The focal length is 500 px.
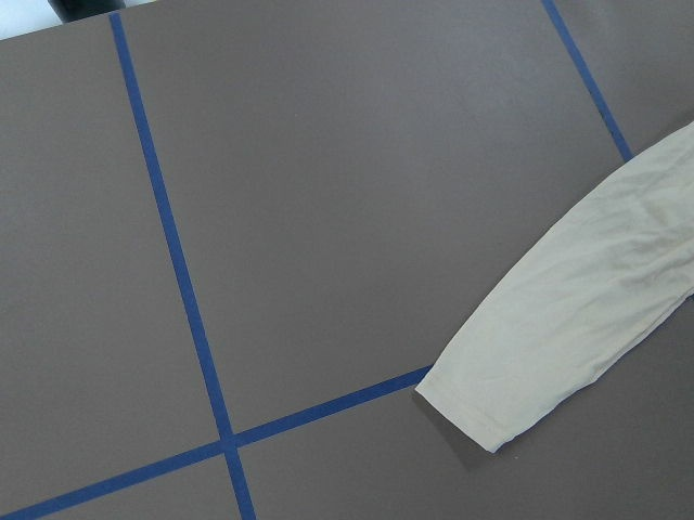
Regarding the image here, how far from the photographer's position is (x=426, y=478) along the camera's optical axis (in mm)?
373

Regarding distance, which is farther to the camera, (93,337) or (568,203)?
(568,203)

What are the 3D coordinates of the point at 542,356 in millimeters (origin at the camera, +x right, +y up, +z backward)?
(153, -74, -395)

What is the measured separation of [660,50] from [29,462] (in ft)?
2.12

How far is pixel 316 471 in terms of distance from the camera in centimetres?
37.0

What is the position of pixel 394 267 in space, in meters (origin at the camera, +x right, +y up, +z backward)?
(0.038, -0.003, -0.412)

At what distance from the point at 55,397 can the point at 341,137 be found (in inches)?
11.98

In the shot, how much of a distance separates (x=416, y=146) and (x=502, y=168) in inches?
3.03

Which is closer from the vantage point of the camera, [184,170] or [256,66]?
[184,170]

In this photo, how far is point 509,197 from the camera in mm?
433

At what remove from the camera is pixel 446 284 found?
411 mm

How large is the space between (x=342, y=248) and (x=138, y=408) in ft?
0.65

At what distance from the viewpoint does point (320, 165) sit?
1.416ft

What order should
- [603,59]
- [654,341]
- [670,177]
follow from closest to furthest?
[654,341], [670,177], [603,59]

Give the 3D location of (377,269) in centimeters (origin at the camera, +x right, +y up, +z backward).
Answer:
(2.5, -0.5, -41.1)

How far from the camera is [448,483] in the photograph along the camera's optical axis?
1.225ft

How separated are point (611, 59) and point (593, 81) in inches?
1.27

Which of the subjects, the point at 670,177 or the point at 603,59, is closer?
the point at 670,177

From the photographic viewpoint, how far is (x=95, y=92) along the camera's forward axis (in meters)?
0.44

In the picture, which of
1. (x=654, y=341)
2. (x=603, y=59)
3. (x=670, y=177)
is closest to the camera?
(x=654, y=341)

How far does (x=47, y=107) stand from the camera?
432 millimetres

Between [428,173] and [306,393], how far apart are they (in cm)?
21.0

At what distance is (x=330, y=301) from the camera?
1.319 ft
